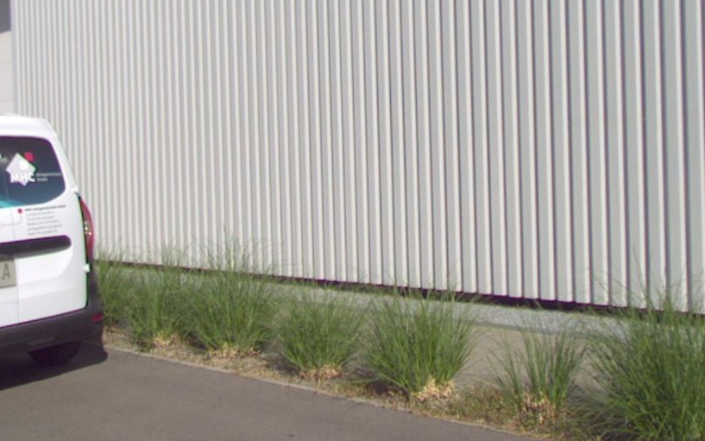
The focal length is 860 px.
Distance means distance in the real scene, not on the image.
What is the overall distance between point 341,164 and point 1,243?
3.92 metres

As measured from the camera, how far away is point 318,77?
336 inches

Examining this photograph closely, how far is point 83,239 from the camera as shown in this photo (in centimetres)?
553

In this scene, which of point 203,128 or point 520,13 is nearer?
point 520,13

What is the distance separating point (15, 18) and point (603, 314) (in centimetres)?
942

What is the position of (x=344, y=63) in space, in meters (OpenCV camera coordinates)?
(-0.08, -1.48, 8.27)

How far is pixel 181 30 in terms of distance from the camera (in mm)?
9857

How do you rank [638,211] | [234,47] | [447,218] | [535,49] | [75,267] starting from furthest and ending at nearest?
[234,47] > [447,218] > [535,49] > [638,211] > [75,267]

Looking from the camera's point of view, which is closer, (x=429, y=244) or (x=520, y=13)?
(x=520, y=13)

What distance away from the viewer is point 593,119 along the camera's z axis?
266 inches

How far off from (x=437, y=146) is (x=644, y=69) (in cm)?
193

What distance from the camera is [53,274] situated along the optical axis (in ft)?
17.8

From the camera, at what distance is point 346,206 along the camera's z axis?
27.6 ft

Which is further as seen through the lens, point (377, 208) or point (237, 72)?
point (237, 72)

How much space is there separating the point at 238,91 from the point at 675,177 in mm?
4738

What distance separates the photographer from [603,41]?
6663 millimetres

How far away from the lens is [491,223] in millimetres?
7413

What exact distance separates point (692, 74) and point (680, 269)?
137 cm

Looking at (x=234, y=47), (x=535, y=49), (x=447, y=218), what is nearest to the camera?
(x=535, y=49)

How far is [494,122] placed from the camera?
7286 mm

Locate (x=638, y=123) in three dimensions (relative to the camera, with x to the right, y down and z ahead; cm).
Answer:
(213, -71, 652)

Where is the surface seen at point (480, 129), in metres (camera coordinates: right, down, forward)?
(1.08, -0.76, 7.38)

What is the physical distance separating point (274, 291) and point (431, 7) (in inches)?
119
